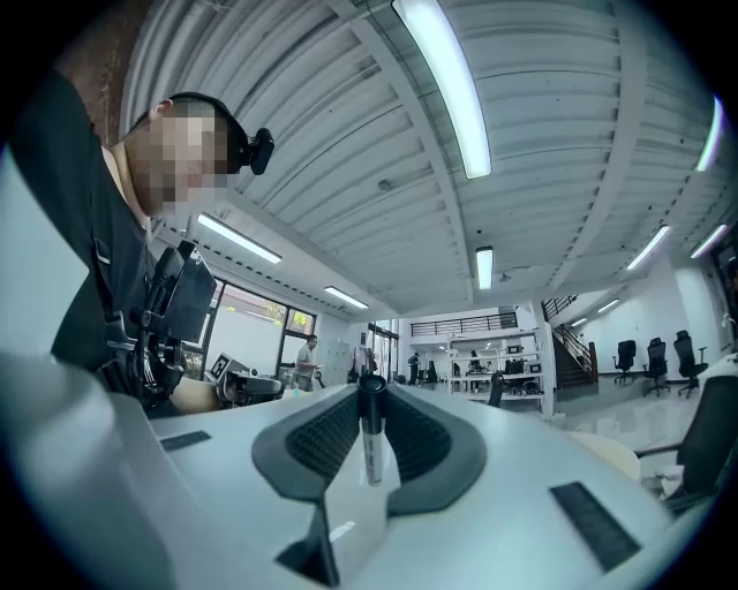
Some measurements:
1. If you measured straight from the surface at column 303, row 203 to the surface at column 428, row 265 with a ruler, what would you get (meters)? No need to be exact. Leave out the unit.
2.1
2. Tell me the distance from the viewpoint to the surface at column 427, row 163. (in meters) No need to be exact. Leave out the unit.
1.3
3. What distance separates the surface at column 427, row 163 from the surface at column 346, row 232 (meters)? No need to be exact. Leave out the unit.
1.3
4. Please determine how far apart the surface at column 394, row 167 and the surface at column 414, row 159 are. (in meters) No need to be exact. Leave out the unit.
0.2
